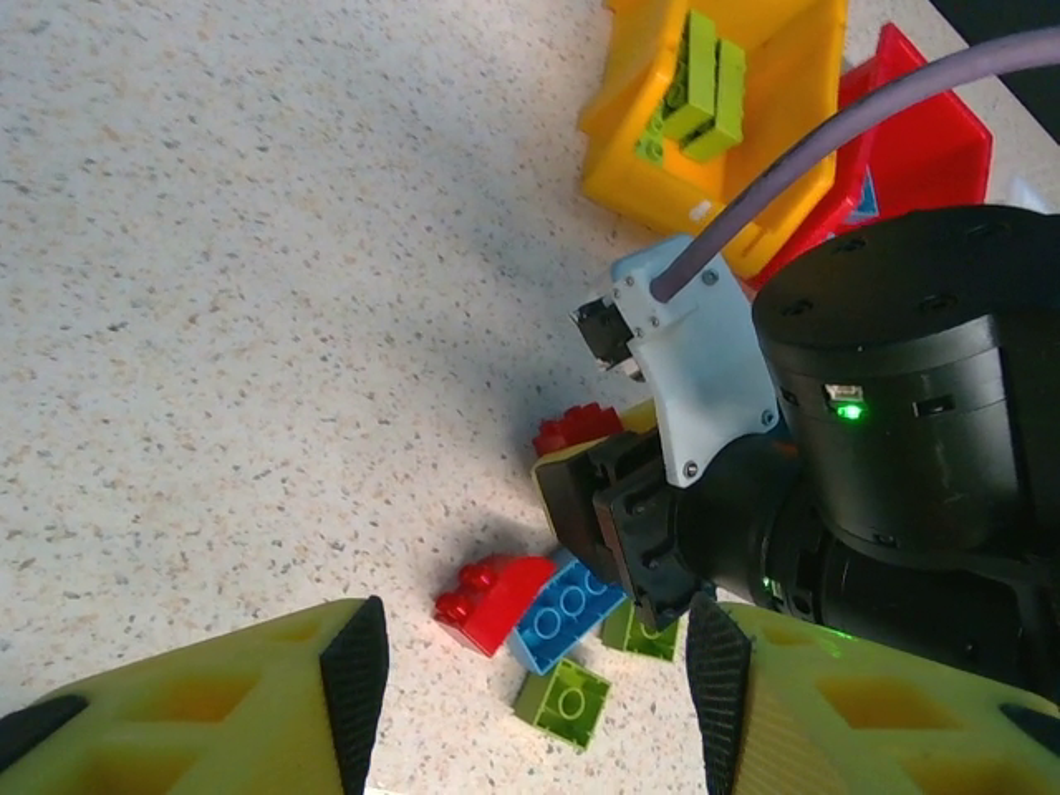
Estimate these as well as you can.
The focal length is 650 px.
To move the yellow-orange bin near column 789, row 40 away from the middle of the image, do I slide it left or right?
Right

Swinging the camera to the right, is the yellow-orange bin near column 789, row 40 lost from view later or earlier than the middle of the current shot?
Later

